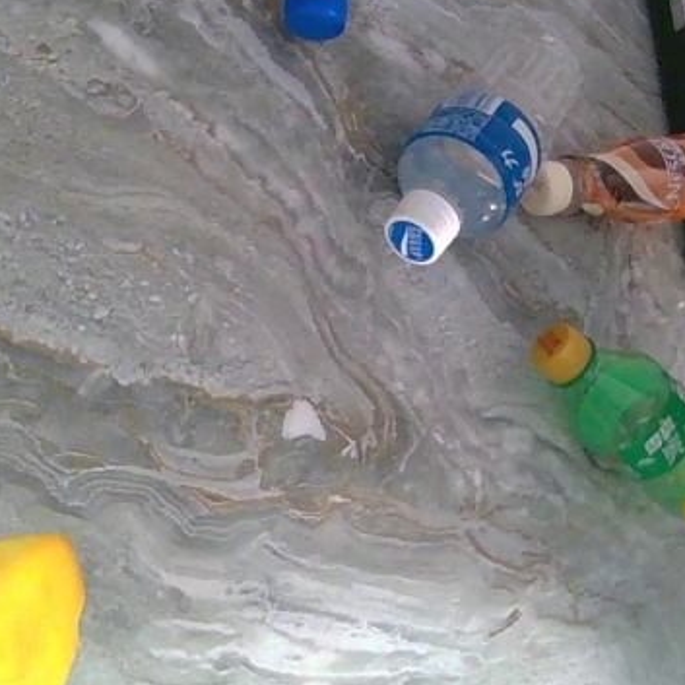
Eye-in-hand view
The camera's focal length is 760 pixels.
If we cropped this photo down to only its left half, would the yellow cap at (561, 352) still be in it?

no

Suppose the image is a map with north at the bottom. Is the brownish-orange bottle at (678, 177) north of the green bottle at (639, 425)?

no

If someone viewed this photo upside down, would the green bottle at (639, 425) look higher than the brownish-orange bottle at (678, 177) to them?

yes

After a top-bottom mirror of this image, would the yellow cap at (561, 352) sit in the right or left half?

right

